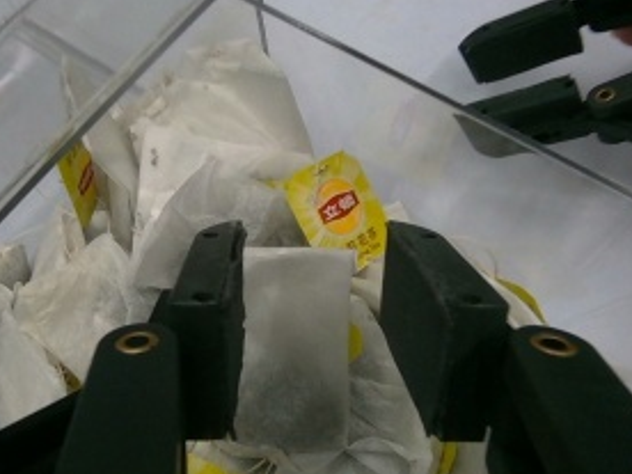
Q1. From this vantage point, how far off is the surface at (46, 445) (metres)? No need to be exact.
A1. 0.06 metres

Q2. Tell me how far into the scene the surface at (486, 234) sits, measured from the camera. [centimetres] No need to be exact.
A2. 21 centimetres

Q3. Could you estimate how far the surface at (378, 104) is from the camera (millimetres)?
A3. 232 millimetres

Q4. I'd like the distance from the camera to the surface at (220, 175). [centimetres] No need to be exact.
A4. 13 centimetres

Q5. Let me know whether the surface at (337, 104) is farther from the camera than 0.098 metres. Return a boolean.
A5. true

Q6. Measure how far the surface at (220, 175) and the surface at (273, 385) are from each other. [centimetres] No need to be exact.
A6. 6 centimetres

